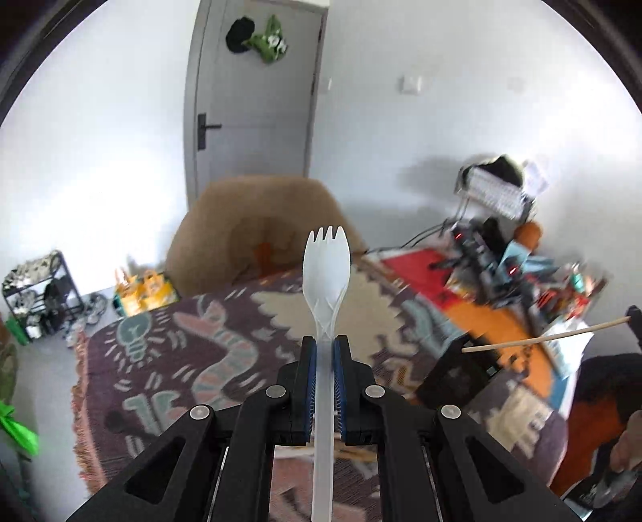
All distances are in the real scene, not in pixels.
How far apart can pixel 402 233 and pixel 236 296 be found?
91.0 cm

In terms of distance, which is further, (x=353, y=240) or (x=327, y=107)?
(x=327, y=107)

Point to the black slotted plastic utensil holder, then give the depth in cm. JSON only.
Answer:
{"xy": [457, 381], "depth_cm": 25.5}

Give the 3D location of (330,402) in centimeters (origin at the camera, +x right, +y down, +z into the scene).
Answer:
(0.3, 4.9, 9.0)

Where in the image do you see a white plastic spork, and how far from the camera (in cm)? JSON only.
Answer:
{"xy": [327, 273], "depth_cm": 13.6}

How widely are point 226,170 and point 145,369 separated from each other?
4.671 feet

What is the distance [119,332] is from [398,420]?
492 mm

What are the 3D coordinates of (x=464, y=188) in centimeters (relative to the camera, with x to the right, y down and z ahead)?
(45.8, -29.6, 66.7)

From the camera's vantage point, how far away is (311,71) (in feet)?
4.066

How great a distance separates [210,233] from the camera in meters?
0.605

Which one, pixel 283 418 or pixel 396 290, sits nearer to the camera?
pixel 283 418

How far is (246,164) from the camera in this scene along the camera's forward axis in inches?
57.06

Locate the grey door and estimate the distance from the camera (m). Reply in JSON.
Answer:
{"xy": [252, 100], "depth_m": 1.197}

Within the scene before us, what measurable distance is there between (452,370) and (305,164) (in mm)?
1736

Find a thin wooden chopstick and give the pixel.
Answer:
(541, 339)

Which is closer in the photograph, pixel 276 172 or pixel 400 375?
pixel 400 375

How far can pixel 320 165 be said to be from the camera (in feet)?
5.137

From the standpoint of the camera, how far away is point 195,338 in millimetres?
368

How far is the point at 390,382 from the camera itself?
0.348 m

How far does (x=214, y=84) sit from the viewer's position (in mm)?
1004

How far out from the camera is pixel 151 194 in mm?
1189

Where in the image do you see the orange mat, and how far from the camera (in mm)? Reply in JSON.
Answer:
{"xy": [505, 333], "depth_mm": 460}

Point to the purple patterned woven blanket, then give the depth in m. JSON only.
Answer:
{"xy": [160, 361], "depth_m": 0.318}
